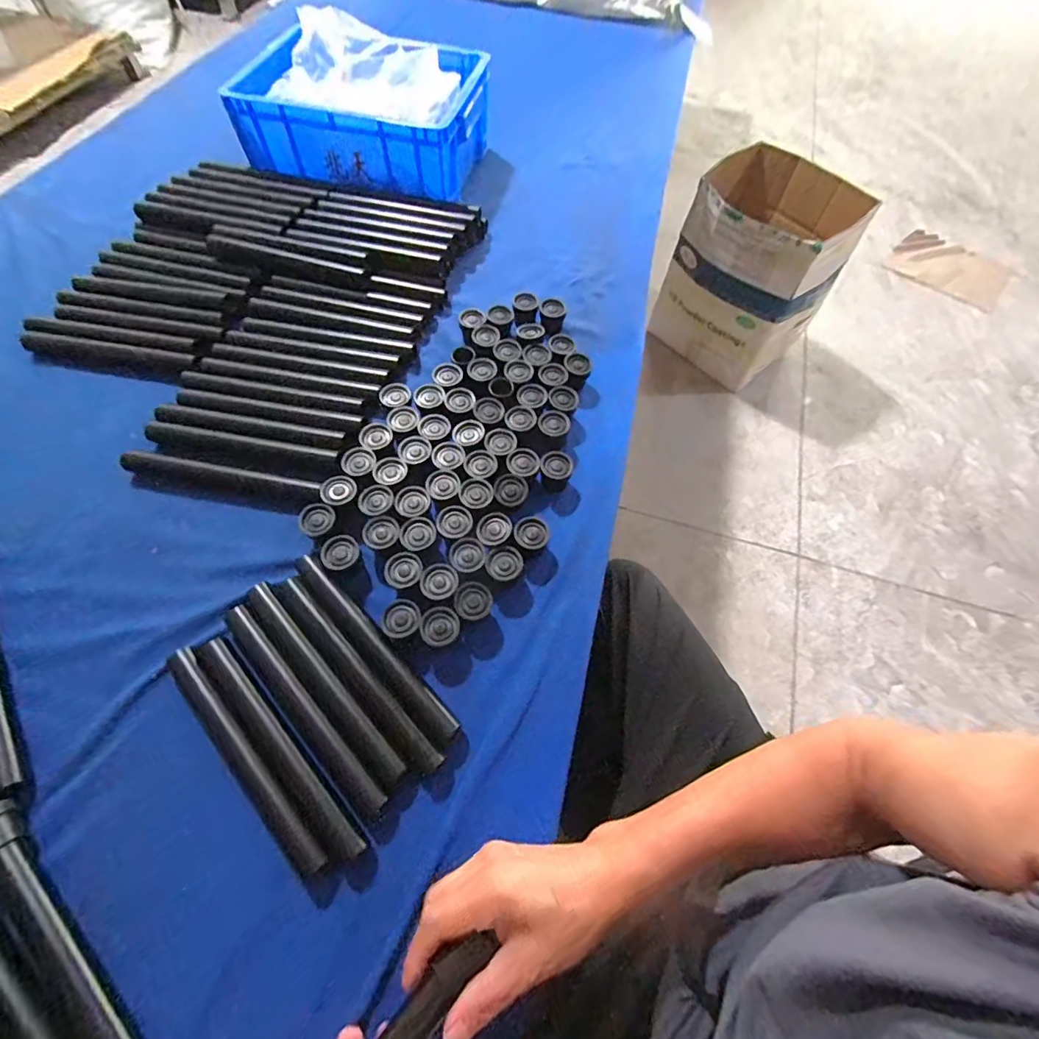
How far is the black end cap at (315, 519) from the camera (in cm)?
48.3
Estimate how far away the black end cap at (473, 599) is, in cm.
45.5
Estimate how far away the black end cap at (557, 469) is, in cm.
52.5
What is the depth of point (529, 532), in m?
0.473
